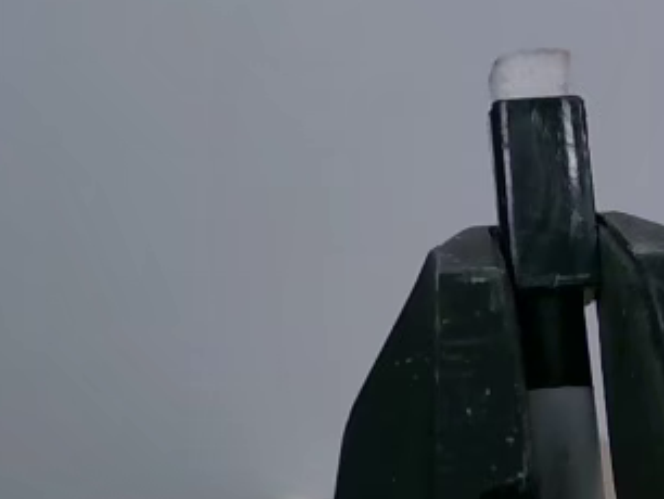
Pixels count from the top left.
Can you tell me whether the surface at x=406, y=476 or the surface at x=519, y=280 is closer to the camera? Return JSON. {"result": "surface at x=406, y=476"}
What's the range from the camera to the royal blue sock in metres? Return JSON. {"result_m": null}
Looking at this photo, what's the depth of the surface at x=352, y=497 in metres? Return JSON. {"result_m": 0.064}
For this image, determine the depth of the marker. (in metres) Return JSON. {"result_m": 0.094}
